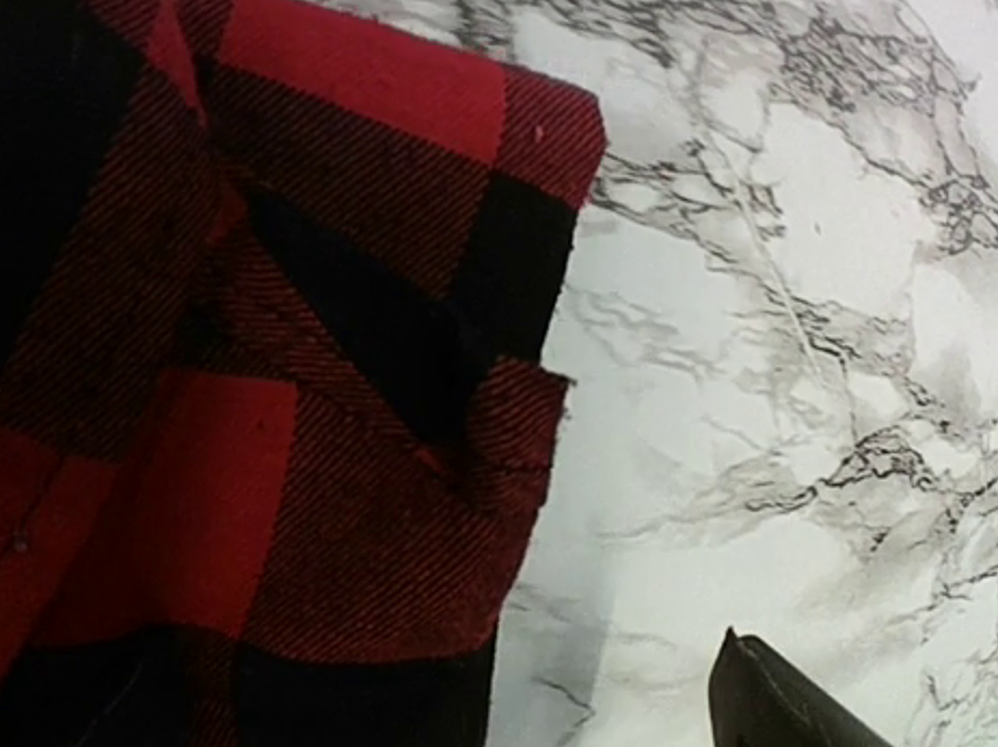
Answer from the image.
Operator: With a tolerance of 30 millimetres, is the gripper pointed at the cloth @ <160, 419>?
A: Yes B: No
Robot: B
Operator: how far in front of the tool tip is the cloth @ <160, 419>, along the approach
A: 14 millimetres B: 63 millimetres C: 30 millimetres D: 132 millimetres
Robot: A
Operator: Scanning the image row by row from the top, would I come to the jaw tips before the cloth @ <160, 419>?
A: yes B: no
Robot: B
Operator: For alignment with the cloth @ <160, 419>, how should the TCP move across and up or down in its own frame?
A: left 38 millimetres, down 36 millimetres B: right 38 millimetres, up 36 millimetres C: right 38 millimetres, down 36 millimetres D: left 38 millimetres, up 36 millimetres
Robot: D
